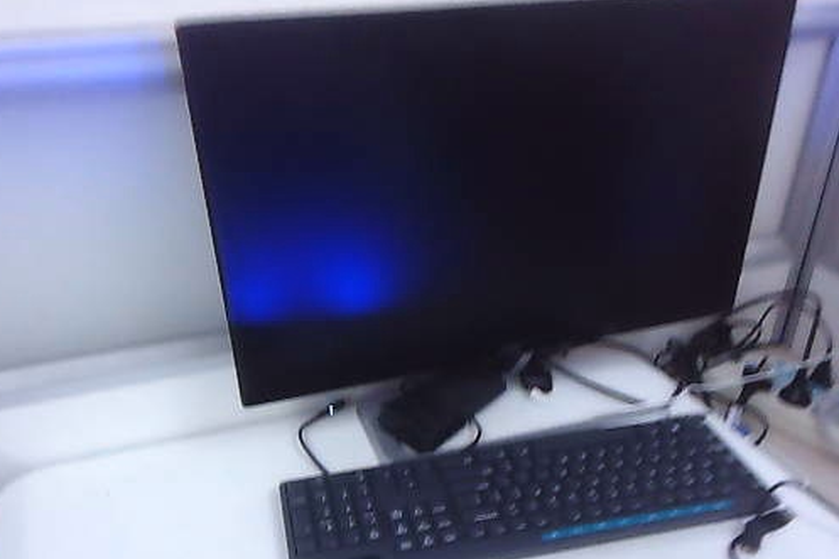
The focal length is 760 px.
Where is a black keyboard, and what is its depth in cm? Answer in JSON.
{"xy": [510, 499], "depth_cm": 69.3}
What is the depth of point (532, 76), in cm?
63.6
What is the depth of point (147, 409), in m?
0.776
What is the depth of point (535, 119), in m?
0.656
